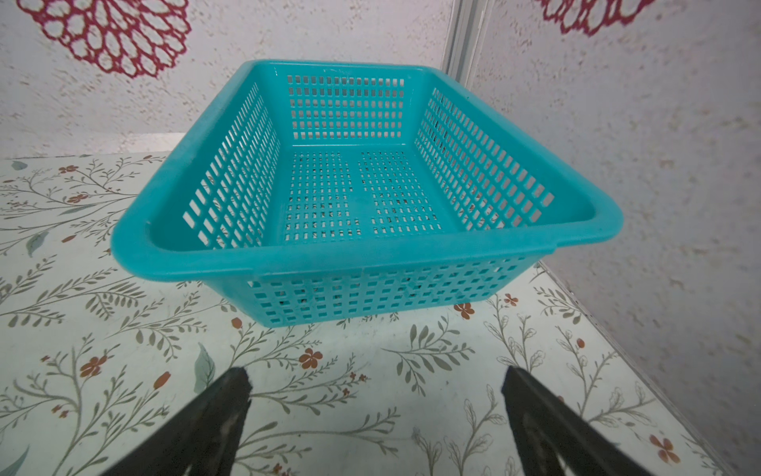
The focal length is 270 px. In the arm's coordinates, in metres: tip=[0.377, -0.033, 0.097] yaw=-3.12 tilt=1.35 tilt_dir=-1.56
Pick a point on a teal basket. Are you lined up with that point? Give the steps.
Teal basket: at (350, 192)
Going straight down, the gripper lands at: (368, 455)
Error right in the image: about -0.028 m
Error up in the image: about 0.245 m
Image right, in the arm's axes = (cos(yaw), sin(yaw)) = (cos(-3.12), sin(-3.12)) = (-1.000, -0.022)
Image up, in the arm's axes = (-sin(yaw), cos(yaw)) = (0.022, -1.000)
Move = error right * image right + error up * image up = -0.028 * (-1.000, -0.022) + 0.245 * (0.022, -1.000) = (0.033, -0.244) m
Target = tip + move = (0.377, -0.033) + (0.033, -0.244) = (0.410, -0.277) m
Distance to move = sqrt(0.033^2 + (-0.244)^2) = 0.246 m
Lined up (within 0.02 m)? 0.246 >= 0.02, so no
